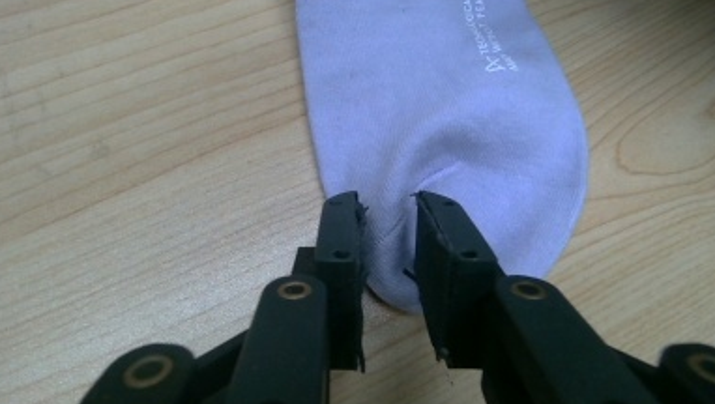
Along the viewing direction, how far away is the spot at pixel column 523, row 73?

11.7 cm

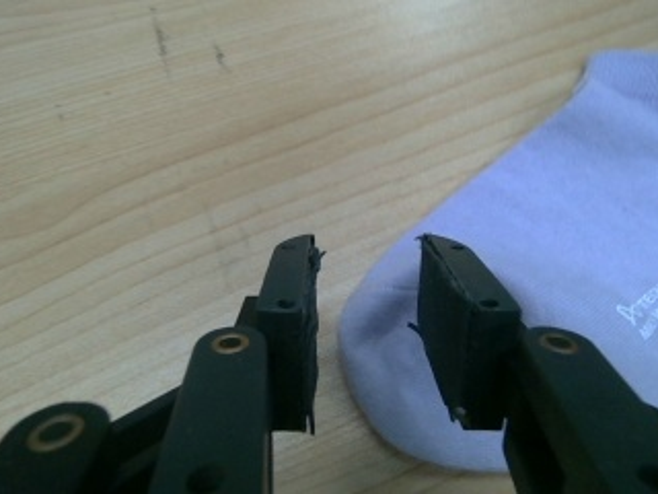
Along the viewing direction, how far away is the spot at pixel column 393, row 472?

11.5 cm

